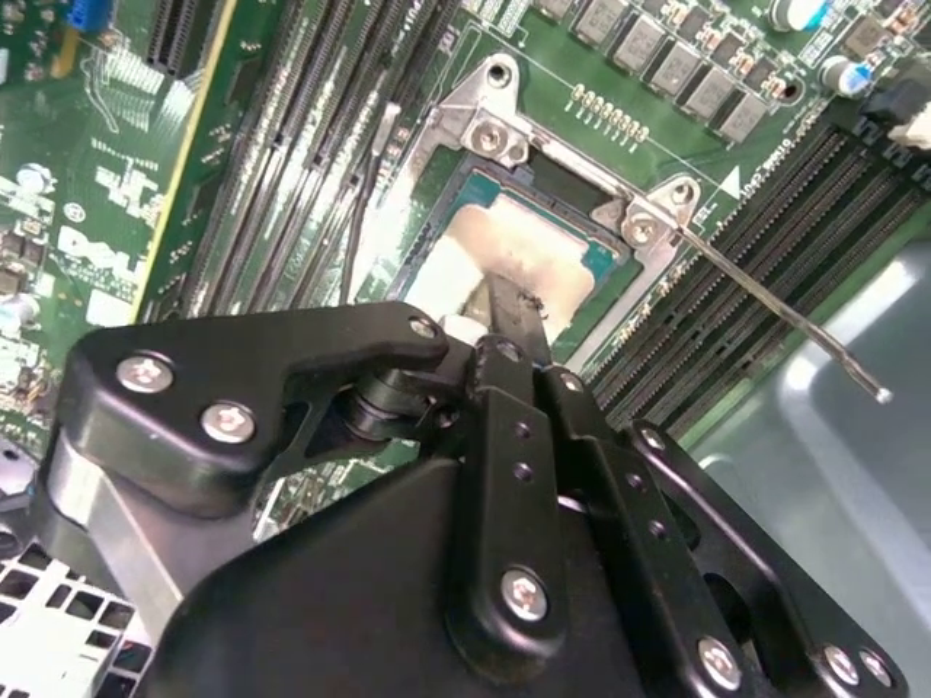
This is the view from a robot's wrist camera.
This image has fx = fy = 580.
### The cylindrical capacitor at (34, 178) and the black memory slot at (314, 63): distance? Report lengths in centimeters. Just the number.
8.4

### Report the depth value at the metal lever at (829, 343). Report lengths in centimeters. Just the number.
10.6

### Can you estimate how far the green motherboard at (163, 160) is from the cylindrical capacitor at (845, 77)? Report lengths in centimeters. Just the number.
16.7

